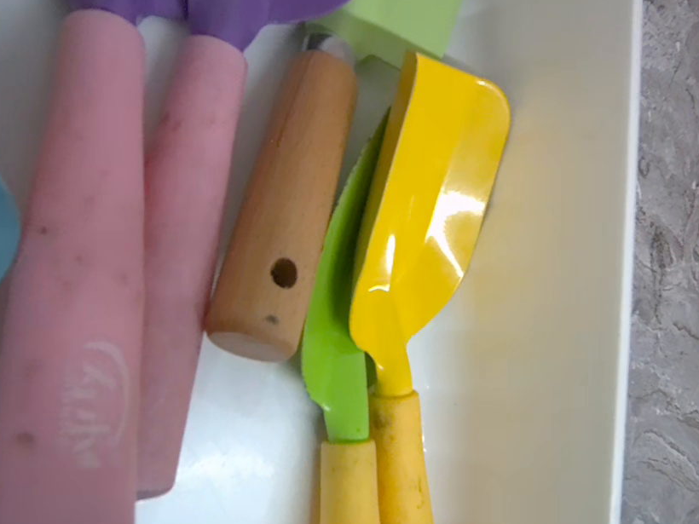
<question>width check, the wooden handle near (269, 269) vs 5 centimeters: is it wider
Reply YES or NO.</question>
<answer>NO</answer>
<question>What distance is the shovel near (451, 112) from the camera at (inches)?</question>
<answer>7.1</answer>
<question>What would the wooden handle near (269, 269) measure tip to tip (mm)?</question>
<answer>80</answer>
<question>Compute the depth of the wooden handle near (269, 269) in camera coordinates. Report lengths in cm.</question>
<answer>13.8</answer>
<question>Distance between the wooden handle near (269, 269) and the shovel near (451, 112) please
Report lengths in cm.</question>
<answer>7.8</answer>
